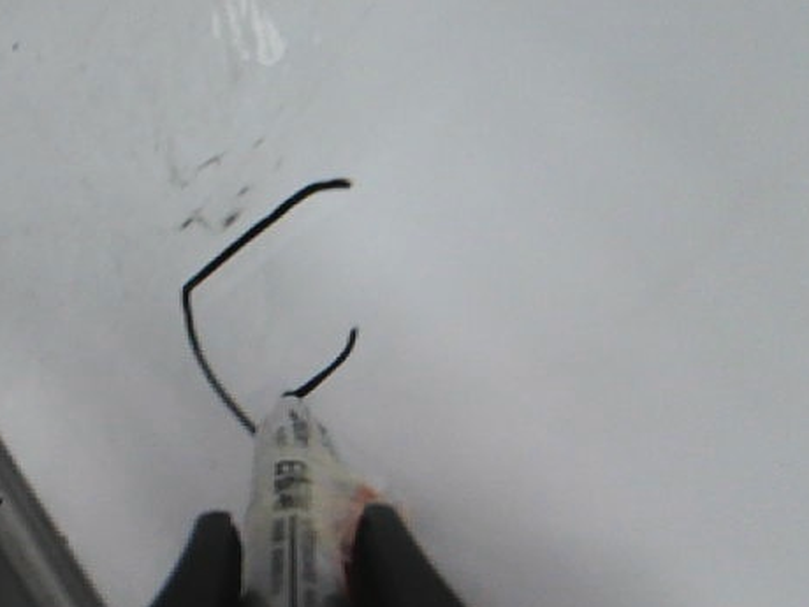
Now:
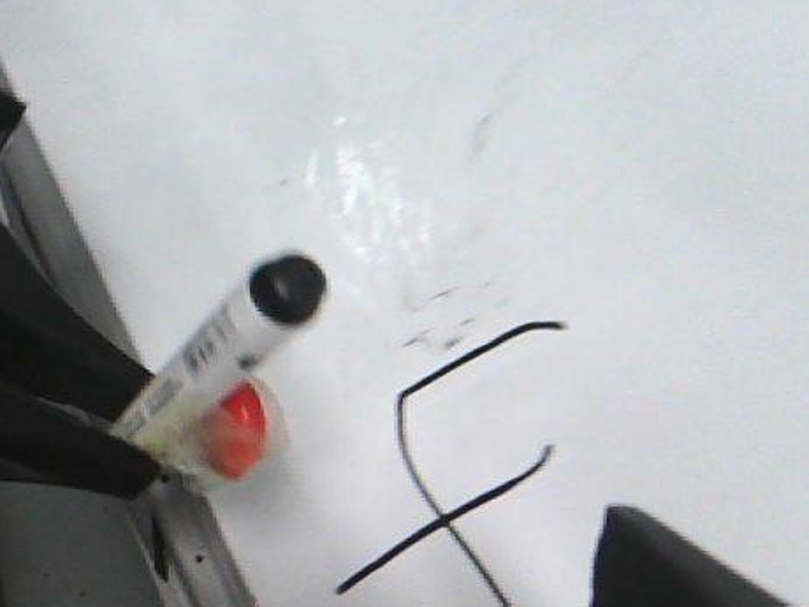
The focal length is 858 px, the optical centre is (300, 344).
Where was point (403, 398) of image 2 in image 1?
[188, 293]
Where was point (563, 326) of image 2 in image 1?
[351, 183]
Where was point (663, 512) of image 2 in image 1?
[479, 386]
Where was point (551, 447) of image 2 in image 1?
[356, 331]
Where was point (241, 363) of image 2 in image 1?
moved
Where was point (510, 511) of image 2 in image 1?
[318, 407]
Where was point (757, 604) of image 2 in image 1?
on the gripper
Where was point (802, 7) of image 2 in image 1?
out of view
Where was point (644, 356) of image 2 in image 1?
[441, 205]
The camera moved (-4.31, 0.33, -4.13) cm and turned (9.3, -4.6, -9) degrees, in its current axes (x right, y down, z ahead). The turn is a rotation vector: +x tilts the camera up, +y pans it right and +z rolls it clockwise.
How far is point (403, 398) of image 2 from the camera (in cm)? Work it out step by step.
In image 1: (188, 293)
Lens distortion: small
Corrected for the turn = (188, 293) rotated by (-9.3, 4.6, 9) degrees = (256, 421)
Shift in x = 256 − 403 = -147 px
Pixels from centre = 256 − 300 = -44 px
Depth = (focal length × move right − pixels from centre × move ahead) / shift = (858 × (-4.31) − (-44) × (-4.13)) / (-147) = (-3697.98 − 181.72) / (-147) = -3879.7 / (-147) = 26.4 cm
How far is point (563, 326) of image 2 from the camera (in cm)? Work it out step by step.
In image 1: (351, 183)
Lens distortion: small
Corrected for the turn = (351, 183) rotated by (-9.3, 4.6, 9) degrees = (433, 338)
Shift in x = 433 − 563 = -130 px
Pixels from centre = 433 − 300 = 133 px
Depth = (focal length × move right − pixels from centre × move ahead) / shift = (858 × (-4.31) − 133 × (-4.13)) / (-130) = (-3697.98 − (-549.29)) / (-130) = -3148.69 / (-130) = 24.2 cm
